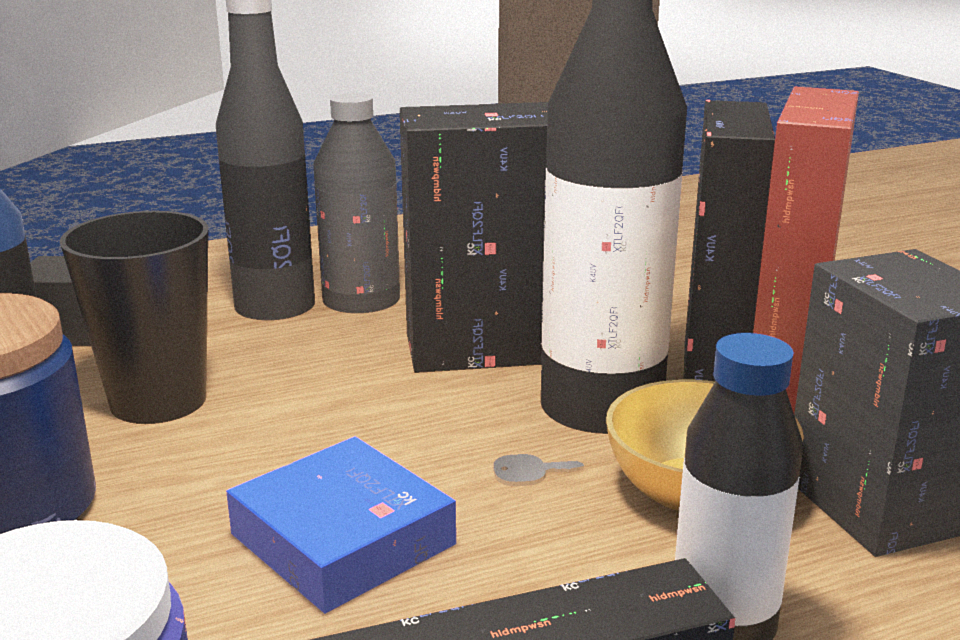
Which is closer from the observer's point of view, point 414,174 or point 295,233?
point 414,174

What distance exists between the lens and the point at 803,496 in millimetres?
576

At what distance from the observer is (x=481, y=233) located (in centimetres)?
67.3

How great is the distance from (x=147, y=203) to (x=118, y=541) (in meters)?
3.800

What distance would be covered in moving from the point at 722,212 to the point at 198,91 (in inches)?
207.92

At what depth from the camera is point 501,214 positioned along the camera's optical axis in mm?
670

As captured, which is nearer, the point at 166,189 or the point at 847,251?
the point at 847,251

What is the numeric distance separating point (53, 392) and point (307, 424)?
165 millimetres

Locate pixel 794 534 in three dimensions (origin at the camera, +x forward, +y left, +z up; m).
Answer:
(0.544, -0.158, -0.108)

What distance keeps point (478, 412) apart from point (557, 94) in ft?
0.651

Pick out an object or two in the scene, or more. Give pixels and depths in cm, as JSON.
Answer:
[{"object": "box", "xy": [727, 228], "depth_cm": 61.7}]

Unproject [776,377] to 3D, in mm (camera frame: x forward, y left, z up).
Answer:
(422, -116, -22)

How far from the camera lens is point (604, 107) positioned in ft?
1.839

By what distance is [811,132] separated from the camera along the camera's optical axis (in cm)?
55.3

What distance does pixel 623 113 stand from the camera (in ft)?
1.834

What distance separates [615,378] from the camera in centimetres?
62.1

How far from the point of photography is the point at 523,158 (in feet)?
2.156

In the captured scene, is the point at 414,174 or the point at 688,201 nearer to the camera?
the point at 414,174
